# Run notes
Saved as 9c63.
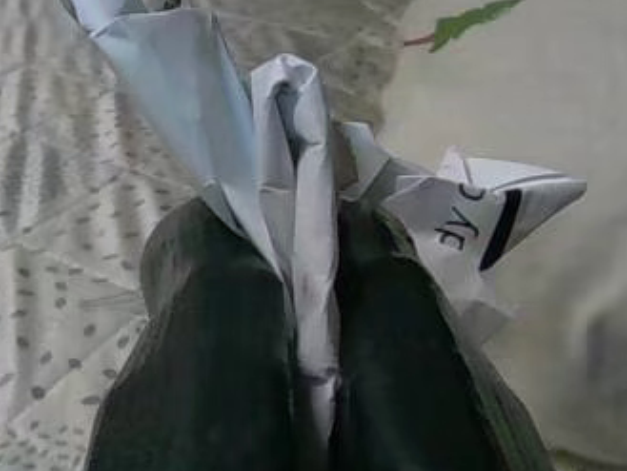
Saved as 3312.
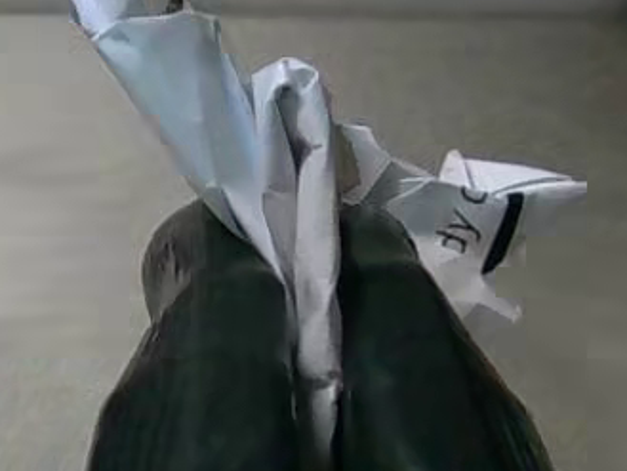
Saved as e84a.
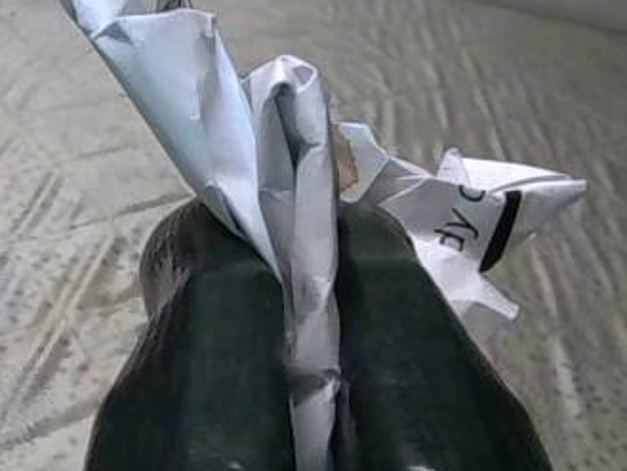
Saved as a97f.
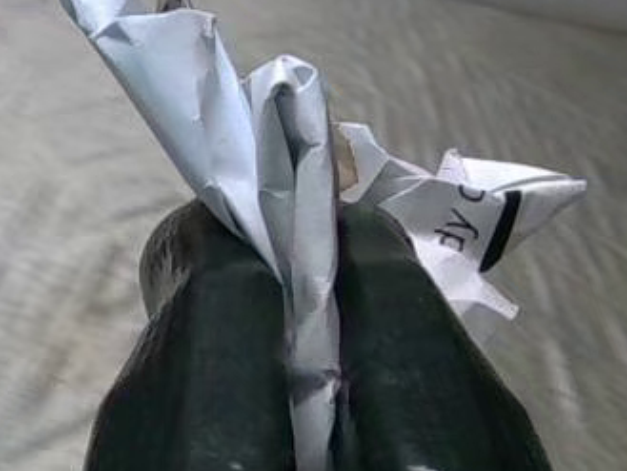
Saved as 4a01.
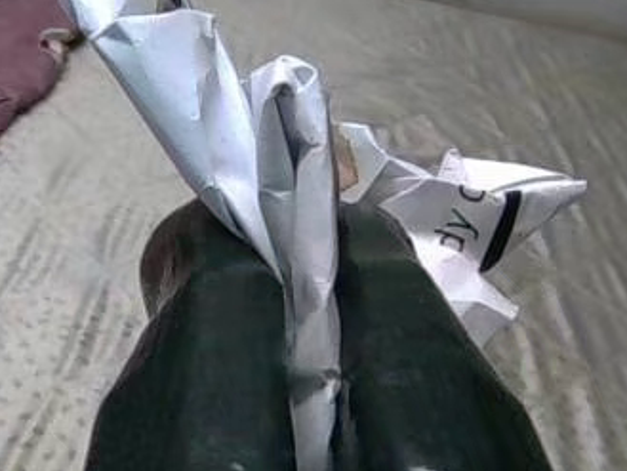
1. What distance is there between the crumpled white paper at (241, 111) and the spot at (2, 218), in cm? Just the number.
63.8
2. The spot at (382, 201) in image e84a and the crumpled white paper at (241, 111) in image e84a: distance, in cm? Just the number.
3.5
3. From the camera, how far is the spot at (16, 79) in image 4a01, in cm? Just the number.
80.9
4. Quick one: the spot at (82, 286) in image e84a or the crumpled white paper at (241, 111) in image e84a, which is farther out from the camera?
spot at (82, 286) in image e84a
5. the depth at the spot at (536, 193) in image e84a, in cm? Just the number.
10.5
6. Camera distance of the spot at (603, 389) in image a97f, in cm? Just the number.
67.1
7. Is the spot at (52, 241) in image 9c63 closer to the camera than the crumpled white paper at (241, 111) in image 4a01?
no
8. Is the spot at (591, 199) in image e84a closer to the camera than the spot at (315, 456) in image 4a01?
no
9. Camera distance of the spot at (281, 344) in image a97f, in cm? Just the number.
6.4
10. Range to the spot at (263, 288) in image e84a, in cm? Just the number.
6.9
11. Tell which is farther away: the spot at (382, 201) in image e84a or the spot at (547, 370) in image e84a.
spot at (547, 370) in image e84a
